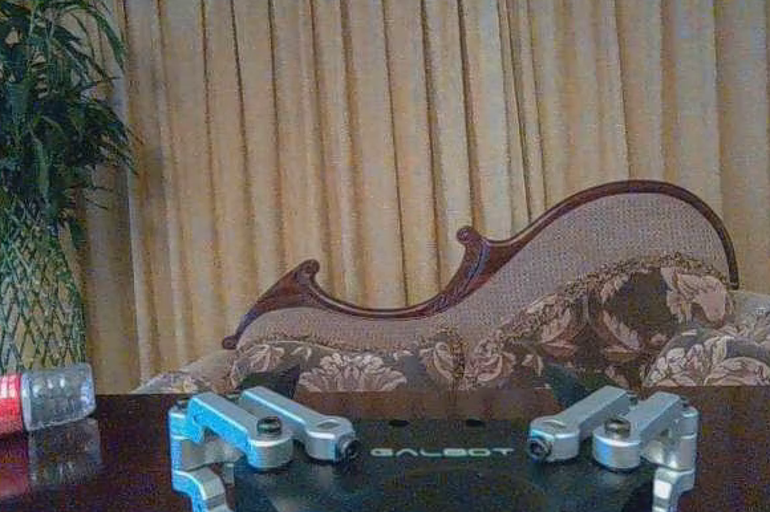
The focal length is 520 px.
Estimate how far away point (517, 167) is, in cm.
218.5
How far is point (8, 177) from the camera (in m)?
1.783
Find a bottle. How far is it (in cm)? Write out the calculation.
Position in the image: (37, 399)
Edge pixels: (31, 372), (39, 428)
Size in pixels = √((39 − 31)² + (428 − 372)²) = 57 px
True size ≈ 5.8 cm
Depth = focal length × true size ÷ size in pixels = 520 × 5.8 ÷ 57 = 52.9 cm
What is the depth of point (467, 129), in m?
2.189
